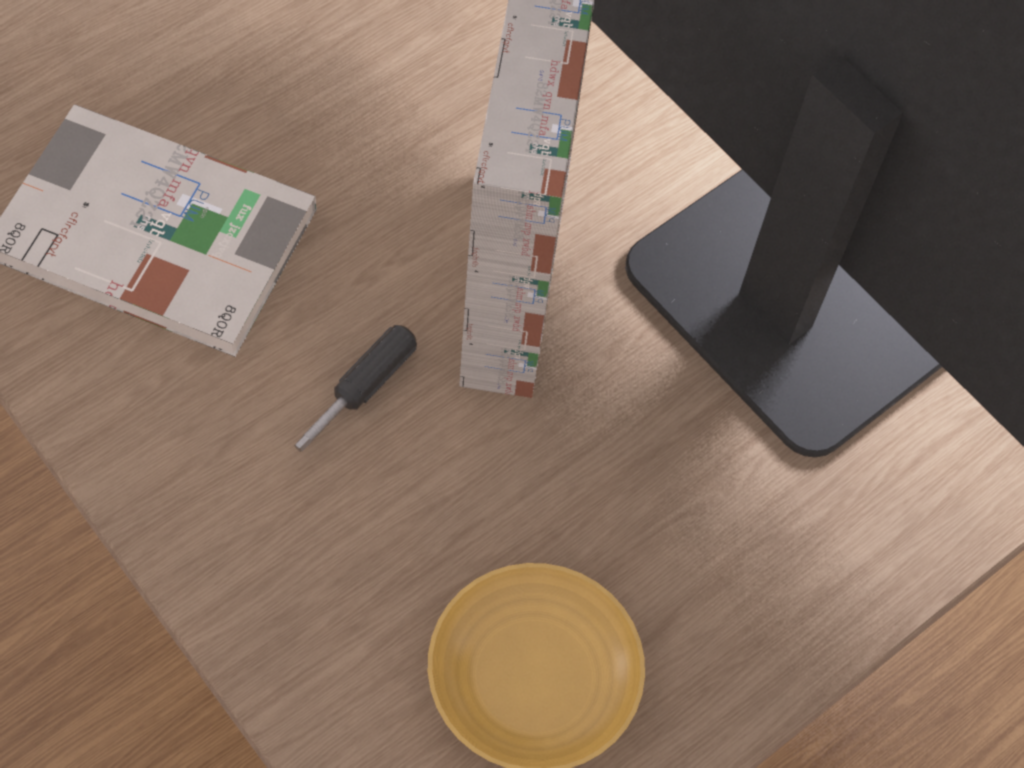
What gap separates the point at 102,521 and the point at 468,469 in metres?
0.26

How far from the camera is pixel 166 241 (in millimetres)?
1326

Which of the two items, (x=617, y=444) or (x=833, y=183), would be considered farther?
(x=617, y=444)

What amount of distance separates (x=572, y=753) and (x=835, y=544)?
9.79 inches

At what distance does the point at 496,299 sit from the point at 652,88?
335 mm

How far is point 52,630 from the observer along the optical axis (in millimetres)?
1995

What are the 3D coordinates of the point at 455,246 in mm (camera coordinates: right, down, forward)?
(-43, -105, 1363)

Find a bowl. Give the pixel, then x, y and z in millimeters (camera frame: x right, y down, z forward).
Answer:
(536, 667), at (17, 192, 1209)

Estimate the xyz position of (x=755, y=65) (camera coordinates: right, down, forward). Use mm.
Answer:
(163, -214, 1201)

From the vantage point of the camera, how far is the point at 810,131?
114.4cm

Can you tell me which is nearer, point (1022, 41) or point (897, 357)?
point (1022, 41)

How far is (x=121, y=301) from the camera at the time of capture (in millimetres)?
1308

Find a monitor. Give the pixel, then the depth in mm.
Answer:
(851, 186), 1141 mm

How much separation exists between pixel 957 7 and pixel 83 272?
655 millimetres

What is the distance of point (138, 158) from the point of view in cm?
135.8

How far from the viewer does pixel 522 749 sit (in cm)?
117.6

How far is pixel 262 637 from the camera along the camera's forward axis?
121.2 cm

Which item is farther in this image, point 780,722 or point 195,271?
point 195,271

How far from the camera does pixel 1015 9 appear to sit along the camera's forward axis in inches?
38.05
